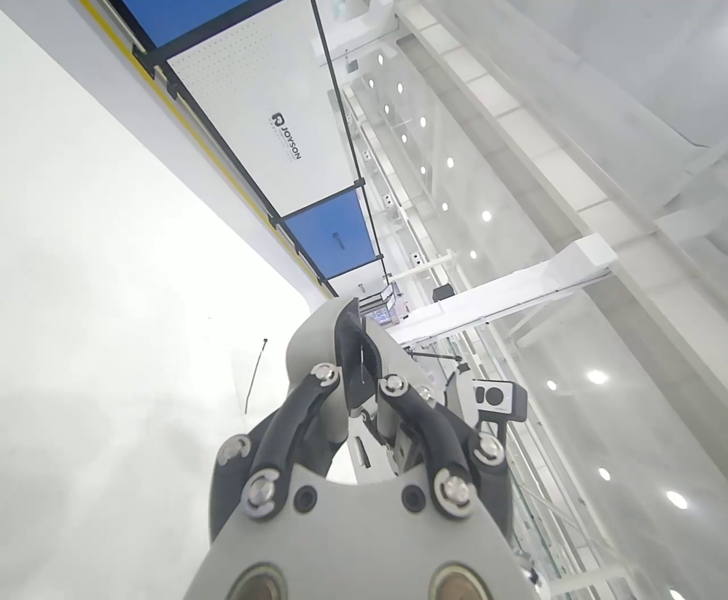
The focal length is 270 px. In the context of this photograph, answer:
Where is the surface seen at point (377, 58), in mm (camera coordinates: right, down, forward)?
(359, -4983, 4857)

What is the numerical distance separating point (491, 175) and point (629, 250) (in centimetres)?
207.8

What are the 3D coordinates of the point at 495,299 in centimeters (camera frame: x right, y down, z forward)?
(157.8, -20.7, 297.3)

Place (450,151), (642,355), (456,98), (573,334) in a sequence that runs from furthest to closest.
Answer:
(450,151), (456,98), (573,334), (642,355)

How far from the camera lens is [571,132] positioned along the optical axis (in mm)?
2657

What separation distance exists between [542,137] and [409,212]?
270.6 cm

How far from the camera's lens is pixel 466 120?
12.538 ft

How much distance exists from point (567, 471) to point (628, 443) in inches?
56.91

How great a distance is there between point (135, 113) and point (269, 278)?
5.186 ft

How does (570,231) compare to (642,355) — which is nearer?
(642,355)

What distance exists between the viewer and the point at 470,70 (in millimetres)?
3355

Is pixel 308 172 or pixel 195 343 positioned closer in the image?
pixel 195 343

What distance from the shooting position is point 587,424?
11.570 feet

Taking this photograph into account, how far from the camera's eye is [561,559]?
13.239ft

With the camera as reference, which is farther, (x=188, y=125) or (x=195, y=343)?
(x=188, y=125)

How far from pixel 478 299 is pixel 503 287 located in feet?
0.963

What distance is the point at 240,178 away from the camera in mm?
1942

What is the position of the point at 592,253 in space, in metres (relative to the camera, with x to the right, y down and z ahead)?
(2.180, -0.595, 2.363)

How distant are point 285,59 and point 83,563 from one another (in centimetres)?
202.4

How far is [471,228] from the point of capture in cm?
449.5

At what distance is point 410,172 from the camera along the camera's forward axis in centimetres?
542.8

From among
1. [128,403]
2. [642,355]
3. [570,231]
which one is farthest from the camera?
[570,231]

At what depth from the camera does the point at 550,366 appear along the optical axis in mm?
3869
